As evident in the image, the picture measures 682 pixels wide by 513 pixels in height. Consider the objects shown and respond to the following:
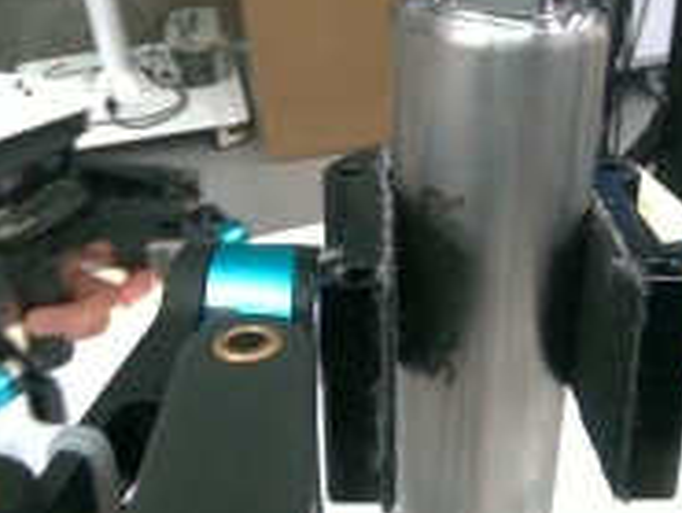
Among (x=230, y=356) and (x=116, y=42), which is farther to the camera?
(x=116, y=42)

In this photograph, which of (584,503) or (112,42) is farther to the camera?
(112,42)

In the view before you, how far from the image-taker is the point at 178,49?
2254mm

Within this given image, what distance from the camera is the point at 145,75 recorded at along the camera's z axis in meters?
2.325

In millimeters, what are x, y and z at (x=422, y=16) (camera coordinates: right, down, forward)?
(8, -25, 80)

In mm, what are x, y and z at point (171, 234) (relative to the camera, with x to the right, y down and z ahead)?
(-80, -11, 391)

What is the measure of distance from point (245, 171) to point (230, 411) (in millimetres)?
2015

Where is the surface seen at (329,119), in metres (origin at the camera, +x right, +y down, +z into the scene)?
(-0.025, -0.354, 2.059)

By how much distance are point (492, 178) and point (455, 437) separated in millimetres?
34

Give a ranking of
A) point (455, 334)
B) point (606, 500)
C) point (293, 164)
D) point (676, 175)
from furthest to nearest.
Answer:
point (293, 164) > point (676, 175) > point (606, 500) > point (455, 334)

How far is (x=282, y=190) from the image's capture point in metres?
1.961

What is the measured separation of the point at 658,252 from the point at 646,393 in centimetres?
1.4

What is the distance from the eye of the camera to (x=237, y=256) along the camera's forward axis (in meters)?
0.086

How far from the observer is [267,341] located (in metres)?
0.071

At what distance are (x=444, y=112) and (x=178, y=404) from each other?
1.56 inches

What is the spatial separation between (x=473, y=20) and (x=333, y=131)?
202.1cm

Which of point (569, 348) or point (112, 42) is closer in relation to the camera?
point (569, 348)

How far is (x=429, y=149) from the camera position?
85mm

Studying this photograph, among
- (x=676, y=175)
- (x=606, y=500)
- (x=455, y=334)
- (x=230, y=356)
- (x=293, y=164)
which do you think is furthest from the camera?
(x=293, y=164)

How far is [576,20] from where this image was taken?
0.078m

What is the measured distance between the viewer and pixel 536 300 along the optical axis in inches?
3.58

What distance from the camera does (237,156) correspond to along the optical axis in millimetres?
2110
